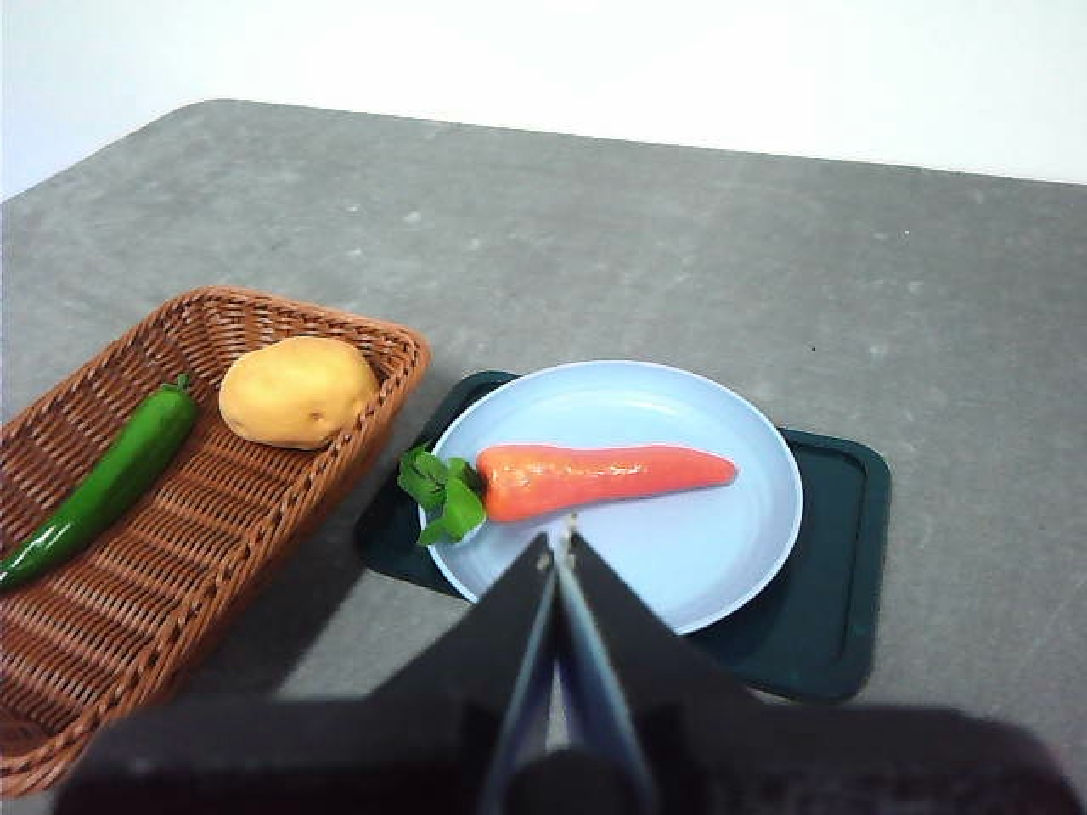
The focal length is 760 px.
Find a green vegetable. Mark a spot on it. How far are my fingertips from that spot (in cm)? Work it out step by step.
Where the fingertips would meet: at (563, 589), depth ≈ 12.3 cm
Green vegetable: at (102, 484), depth ≈ 40.5 cm
Forward = object depth - fingertip depth = 40.5 - 12.3 = 28.2 cm
Right of the fingertips ≈ -24.0 cm
Down from the fingertips ≈ 1.2 cm
Total distance = sqrt(forward^2 + right^2 + down^2) = sqrt(28.2^2 + (-24.0)^2 + 1.2^2) = 37.0 cm
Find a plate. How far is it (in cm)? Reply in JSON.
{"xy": [680, 562], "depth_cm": 38.5}
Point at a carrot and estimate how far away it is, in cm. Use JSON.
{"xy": [603, 477], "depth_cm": 39.9}
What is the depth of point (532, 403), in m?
0.459
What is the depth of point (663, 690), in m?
0.080
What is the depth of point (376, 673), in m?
0.361
